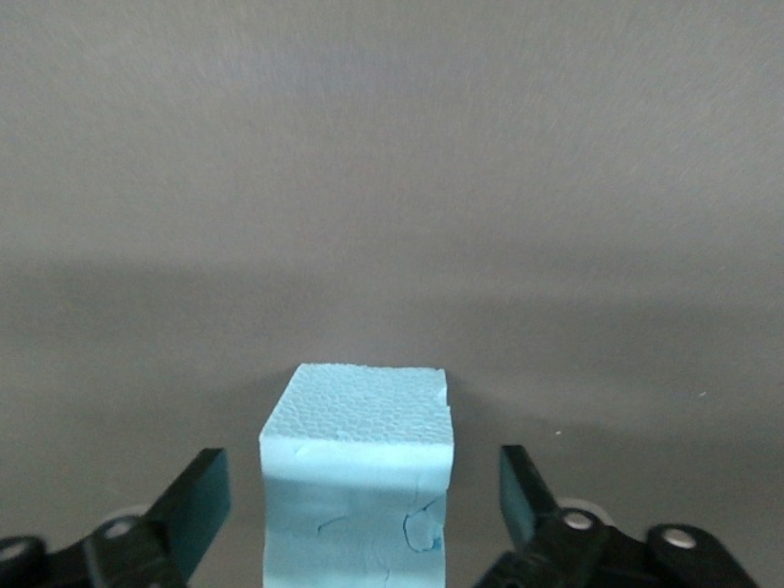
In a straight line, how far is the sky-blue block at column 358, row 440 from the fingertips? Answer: It's 0.035 m.
